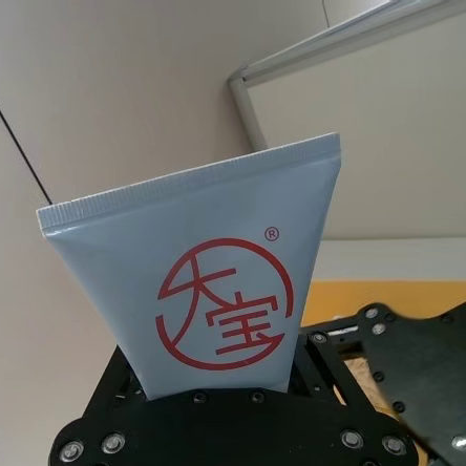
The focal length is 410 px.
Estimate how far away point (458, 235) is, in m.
0.701
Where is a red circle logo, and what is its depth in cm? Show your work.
Position in the image: (225, 333)
Edges: (167, 304), (293, 304)
Span in the image = 293 - 167 = 126 px
True span ≈ 3.3 cm
Depth = focal length × true span / span in the image = 410 × 3.3 / 126 = 10.7 cm
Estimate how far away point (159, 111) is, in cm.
64.3
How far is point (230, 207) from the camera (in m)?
0.093
